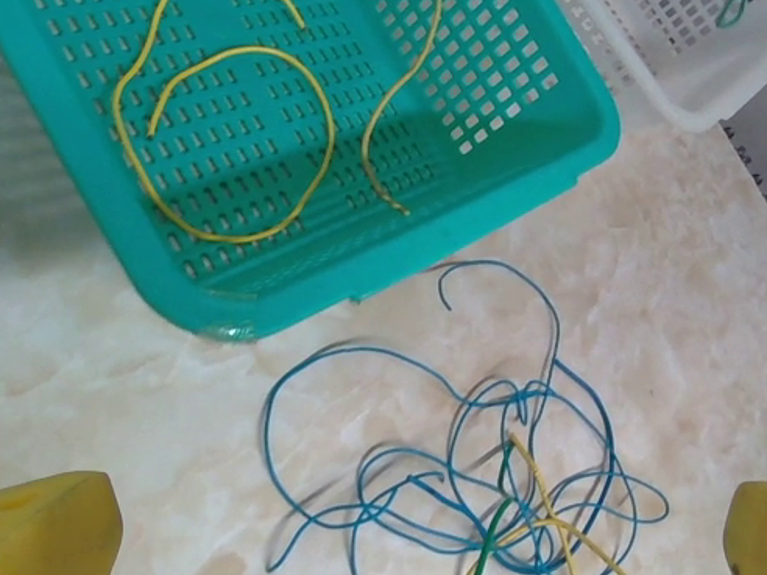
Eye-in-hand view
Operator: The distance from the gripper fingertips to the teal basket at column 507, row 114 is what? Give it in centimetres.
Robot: Looks like 30.0 centimetres.
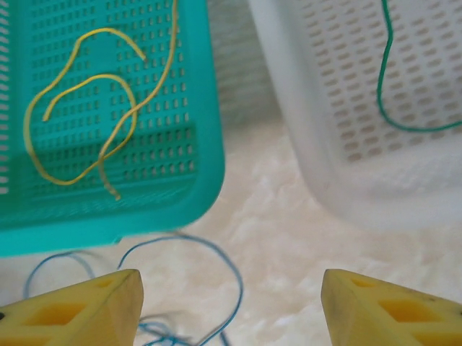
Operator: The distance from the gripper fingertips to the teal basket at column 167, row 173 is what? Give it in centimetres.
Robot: Looks like 17.7 centimetres.
